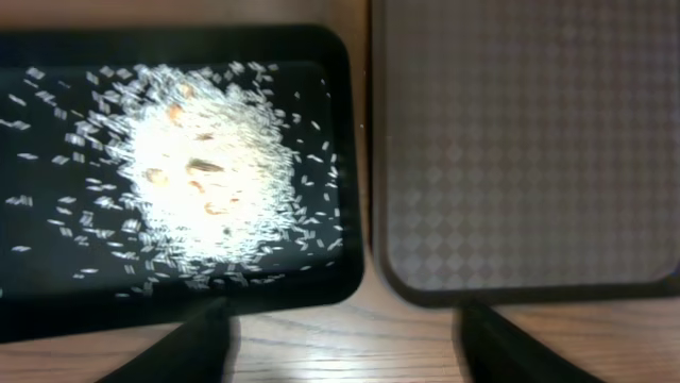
### Is the black tray located at (81, 304) at a distance of less than 48 centimetres from the tips of the gripper fingers? Write 1 for yes and 0 for no.
1

